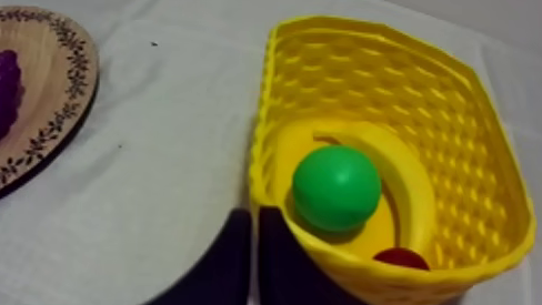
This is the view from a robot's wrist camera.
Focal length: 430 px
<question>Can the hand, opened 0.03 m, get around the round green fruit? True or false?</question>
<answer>False.</answer>
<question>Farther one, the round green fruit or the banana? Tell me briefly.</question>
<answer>The banana is farther.</answer>
